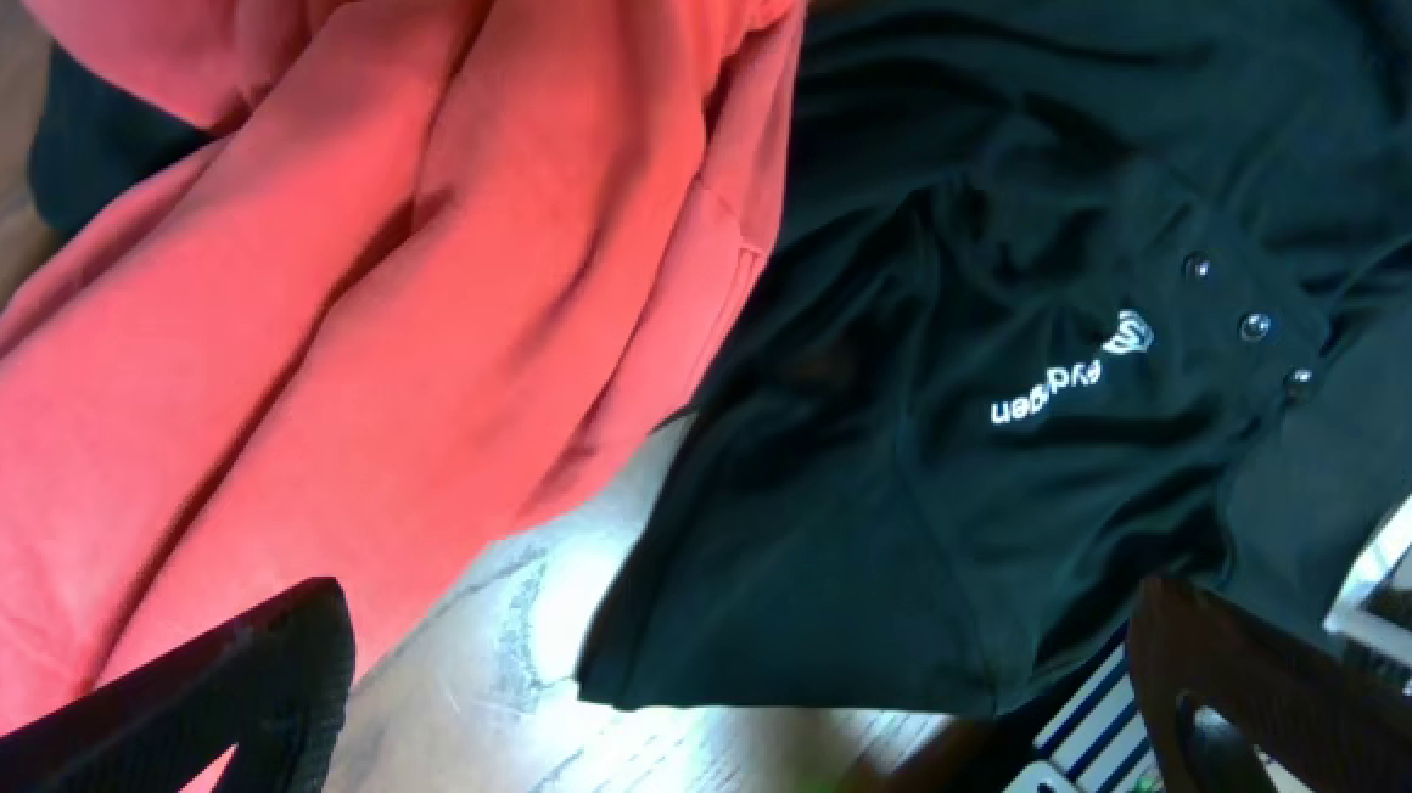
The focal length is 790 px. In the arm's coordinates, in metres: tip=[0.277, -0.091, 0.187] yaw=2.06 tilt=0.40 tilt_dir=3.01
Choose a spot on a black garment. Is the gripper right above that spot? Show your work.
Black garment: at (1133, 125)
Spot straight below the gripper: (609, 397)
Gap right in the image ≈ 0.194 m
Gap up in the image ≈ 0.097 m
Image right, in the arm's axes = (cos(yaw), sin(yaw)) = (cos(2.06), sin(2.06)) = (-0.470, 0.883)
Image up, in the arm's axes = (-sin(yaw), cos(yaw)) = (-0.883, -0.470)
Move = gap right × image right + gap up × image up = 0.194 × (-0.470, 0.883) + 0.097 × (-0.883, -0.470) = (-0.177, 0.126) m
New position = tip + move = (0.277, -0.091) + (-0.177, 0.126) = (0.100, 0.035) m
Distance to move = √((-0.177)² + 0.126²) = 0.217 m
Lined up (within 0.02 m)? 0.217 ≥ 0.02, so no
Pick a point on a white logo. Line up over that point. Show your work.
White logo: at (1133, 341)
Spot straight below the gripper: (609, 397)
Gap right in the image ≈ 0.206 m
Gap up in the image ≈ 0.015 m
Image right, in the arm's axes = (cos(yaw), sin(yaw)) = (cos(2.06), sin(2.06)) = (-0.470, 0.883)
Image up, in the arm's axes = (-sin(yaw), cos(yaw)) = (-0.883, -0.470)
Move = gap right × image right + gap up × image up = 0.206 × (-0.470, 0.883) + 0.015 × (-0.883, -0.470) = (-0.110, 0.175) m
New position = tip + move = (0.277, -0.091) + (-0.110, 0.175) = (0.167, 0.084) m
Distance to move = √((-0.110)² + 0.175²) = 0.207 m
Already lined up (within 0.02 m)? 0.207 ≥ 0.02, so no
